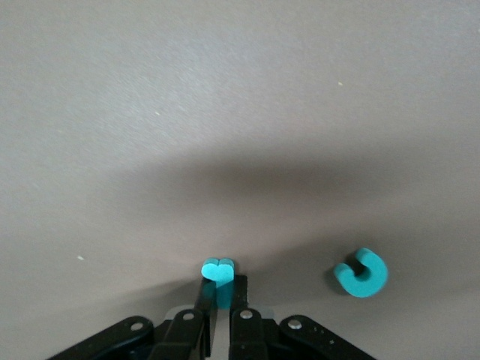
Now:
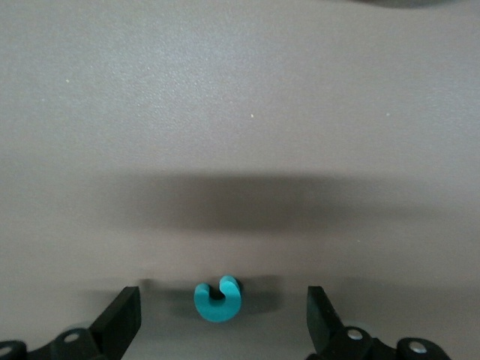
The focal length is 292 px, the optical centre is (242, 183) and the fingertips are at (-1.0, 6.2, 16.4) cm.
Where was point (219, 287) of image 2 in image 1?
[360, 262]
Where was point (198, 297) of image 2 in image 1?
[343, 277]
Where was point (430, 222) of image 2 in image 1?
out of view
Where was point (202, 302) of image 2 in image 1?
[348, 280]
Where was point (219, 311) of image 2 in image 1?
[367, 285]
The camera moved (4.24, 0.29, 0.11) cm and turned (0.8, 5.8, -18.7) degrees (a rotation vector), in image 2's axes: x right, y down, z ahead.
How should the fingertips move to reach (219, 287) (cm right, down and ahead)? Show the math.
Match in image 1: (360, 262)
Lens distortion: small
With the camera's turn undone = (360, 262) rotated by (-0.8, -5.8, 18.7) degrees = (297, 292)
Shift in x = 297 − 219 = 78 px
Pixels from centre = 297 − 242 = 55 px
Depth = (focal length × move right − pixels from centre × move ahead) / shift = (292 × 4.24 − 55 × 0.11) / 78 = (1238.08 − 6.05) / 78 = 1232.03 / 78 = 15.8 cm
Right of the camera = (x − centre x) × depth / focal length = (219 − 242) × 15.8 / 292 = -1.2 cm
Down from the camera = (y − centre y) × depth / focal length = (287 − 183) × 15.8 / 292 = 5.6 cm
Offset = (right, down, depth) − fingertips = (-1.2, 5.6, 15.8) − (-1.0, 6.2, 16.4) = (-0.2, -0.6, -0.6) cm
Would closing now pinch that exact spot? yes
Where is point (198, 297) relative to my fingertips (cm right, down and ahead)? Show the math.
Match in image 1: (343, 277)
Lens distortion: small
With the camera's turn undone = (343, 277) rotated by (-0.8, -5.8, 18.7) degrees = (277, 301)
Shift in x = 277 − 198 = 79 px
Pixels from centre = 277 − 242 = 35 px
Depth = (focal length × move right − pixels from centre × move ahead) / shift = (292 × 4.24 − 35 × 0.11) / 79 = (1238.08 − 3.85) / 79 = 1234.23 / 79 = 15.6 cm
Right of the camera = (x − centre x) × depth / focal length = (198 − 242) × 15.6 / 292 = -2.4 cm
Down from the camera = (y − centre y) × depth / focal length = (297 − 183) × 15.6 / 292 = 6.1 cm
Offset = (right, down, depth) − fingertips = (-2.4, 6.1, 15.6) − (-1.0, 6.2, 16.4) = (-1.4, -0.1, -0.8) cm
Would closing now pinch that exact spot? yes
